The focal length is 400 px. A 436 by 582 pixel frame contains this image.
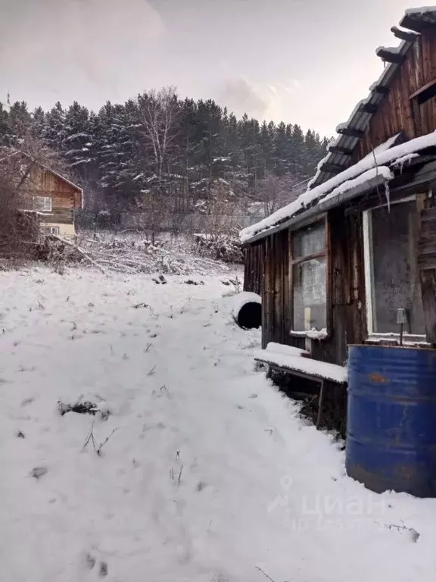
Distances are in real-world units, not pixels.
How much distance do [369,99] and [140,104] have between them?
1240 inches

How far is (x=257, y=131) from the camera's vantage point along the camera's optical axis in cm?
4344

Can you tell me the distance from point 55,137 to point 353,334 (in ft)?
121

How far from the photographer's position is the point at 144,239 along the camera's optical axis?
19.9 m

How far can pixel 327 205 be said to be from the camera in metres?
4.70

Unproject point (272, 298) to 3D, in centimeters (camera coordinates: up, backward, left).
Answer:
(-14, -704, -96)

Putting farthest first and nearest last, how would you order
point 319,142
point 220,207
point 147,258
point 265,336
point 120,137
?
point 319,142 > point 120,137 > point 220,207 > point 147,258 > point 265,336

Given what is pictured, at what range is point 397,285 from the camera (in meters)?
4.79

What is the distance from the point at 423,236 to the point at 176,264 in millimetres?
12967

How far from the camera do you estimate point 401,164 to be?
361cm

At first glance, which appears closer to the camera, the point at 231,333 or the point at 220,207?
the point at 231,333

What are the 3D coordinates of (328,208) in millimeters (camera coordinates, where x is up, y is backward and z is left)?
(973, -4781, -1305)

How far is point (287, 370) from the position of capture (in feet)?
17.5

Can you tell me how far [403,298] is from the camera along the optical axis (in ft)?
15.5

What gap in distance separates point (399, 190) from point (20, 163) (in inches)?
689

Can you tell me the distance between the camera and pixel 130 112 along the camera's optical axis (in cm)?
3406

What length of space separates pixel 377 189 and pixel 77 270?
1209cm

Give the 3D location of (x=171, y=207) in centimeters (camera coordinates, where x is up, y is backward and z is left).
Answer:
(494, -2384, 275)

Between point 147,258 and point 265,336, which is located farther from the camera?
point 147,258

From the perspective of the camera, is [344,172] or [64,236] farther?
[64,236]

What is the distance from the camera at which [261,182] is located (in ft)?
114

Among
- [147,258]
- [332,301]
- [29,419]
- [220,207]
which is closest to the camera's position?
[29,419]

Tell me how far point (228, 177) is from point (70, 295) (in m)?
27.0
